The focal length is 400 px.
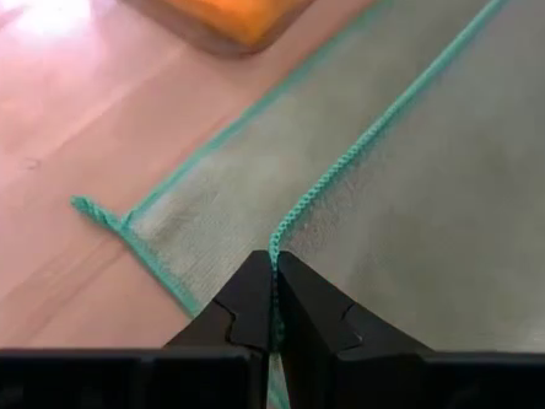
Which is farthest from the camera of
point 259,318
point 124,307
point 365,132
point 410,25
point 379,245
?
point 410,25

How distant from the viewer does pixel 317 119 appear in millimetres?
219

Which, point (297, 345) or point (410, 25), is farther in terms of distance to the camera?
point (410, 25)

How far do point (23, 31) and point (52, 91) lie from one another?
49mm

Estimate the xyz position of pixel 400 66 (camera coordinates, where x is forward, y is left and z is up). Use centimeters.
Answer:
(23.6, -7.4, 8.0)

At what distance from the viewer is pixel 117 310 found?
0.577 ft

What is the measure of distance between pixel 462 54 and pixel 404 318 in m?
0.16

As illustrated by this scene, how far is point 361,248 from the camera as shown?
0.643 feet

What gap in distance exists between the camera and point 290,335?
0.276 feet

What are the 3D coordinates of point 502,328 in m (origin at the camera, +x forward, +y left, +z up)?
(0.188, -0.104, -0.056)

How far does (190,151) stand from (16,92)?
10.6cm

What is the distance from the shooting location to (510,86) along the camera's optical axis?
237 mm

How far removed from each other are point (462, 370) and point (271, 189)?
0.17 meters

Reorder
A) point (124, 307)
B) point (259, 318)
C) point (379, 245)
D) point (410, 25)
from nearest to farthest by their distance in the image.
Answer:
point (259, 318) → point (124, 307) → point (379, 245) → point (410, 25)

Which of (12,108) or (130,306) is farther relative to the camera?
(12,108)

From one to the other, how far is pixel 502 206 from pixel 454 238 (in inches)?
1.28

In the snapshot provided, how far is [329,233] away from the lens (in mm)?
197

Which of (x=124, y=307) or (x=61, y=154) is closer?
(x=124, y=307)

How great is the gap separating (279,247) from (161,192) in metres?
0.07

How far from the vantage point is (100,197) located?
0.634 ft

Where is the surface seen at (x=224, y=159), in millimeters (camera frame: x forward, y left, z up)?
(206, 26, 24)

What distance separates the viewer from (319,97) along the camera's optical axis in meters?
0.22

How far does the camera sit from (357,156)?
213mm
